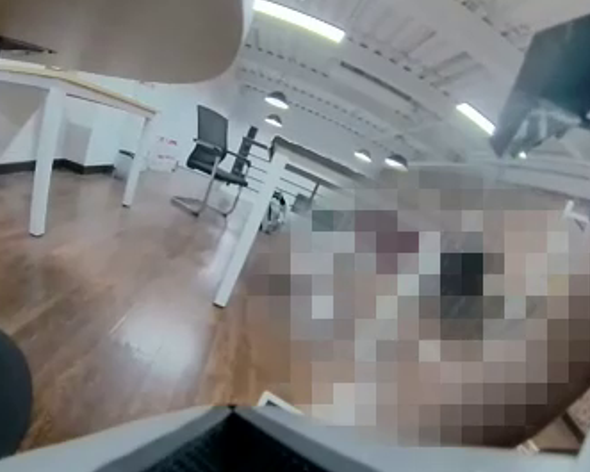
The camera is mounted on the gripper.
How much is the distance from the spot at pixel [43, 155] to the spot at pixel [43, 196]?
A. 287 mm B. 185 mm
B. 185 mm

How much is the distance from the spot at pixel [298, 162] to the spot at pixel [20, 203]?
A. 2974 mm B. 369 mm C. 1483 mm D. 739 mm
C. 1483 mm

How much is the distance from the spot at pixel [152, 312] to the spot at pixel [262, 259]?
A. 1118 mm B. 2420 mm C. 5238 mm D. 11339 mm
A. 1118 mm

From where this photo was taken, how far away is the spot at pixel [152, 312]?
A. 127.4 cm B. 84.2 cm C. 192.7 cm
B. 84.2 cm

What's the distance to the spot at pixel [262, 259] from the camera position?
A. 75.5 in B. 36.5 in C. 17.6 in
A. 75.5 in

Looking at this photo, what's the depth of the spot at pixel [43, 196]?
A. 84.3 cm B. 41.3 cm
A. 84.3 cm

